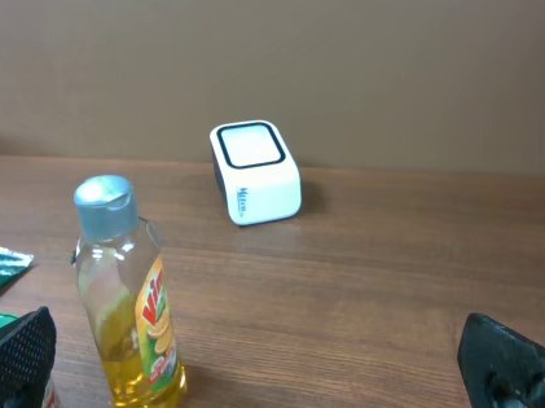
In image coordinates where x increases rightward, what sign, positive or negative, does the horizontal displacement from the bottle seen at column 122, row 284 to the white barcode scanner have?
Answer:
positive
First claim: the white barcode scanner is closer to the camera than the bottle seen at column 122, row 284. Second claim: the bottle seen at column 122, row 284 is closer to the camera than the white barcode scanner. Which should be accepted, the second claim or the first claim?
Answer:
the second claim
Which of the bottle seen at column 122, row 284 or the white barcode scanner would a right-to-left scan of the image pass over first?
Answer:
the white barcode scanner
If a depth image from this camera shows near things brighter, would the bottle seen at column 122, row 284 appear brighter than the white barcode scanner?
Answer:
yes
